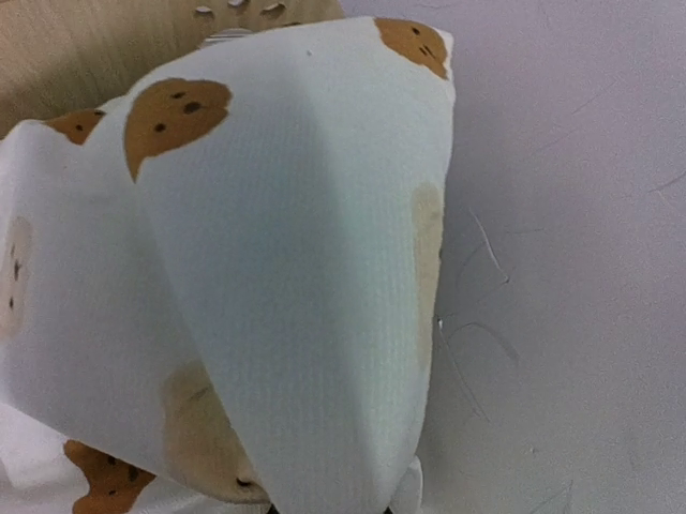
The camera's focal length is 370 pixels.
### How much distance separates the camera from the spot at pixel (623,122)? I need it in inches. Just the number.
5.5

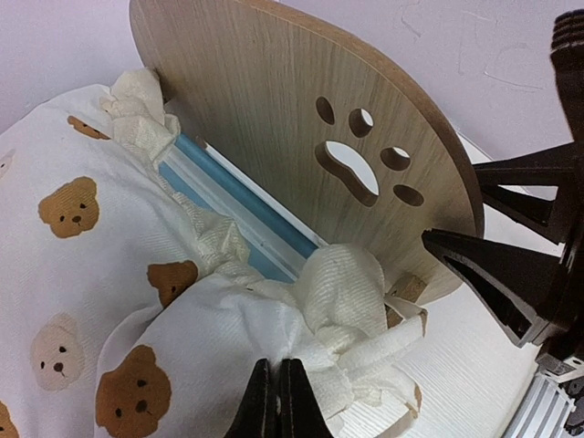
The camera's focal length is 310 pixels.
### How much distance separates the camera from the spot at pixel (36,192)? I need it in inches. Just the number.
5.9

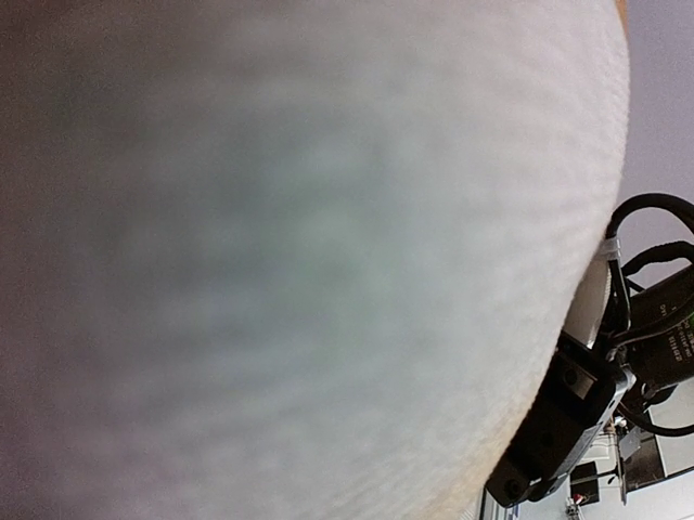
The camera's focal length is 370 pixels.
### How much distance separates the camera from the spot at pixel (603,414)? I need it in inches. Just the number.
3.9

